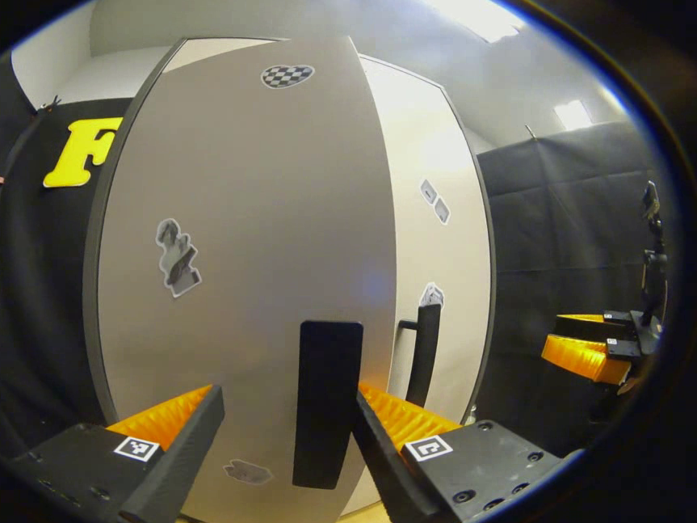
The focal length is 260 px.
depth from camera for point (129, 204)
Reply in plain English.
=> The camera is 14.5 cm from point (129, 204).
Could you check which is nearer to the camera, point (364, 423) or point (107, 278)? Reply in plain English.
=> Point (364, 423) is nearer.
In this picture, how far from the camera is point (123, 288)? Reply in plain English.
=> Approximately 13.8 cm.
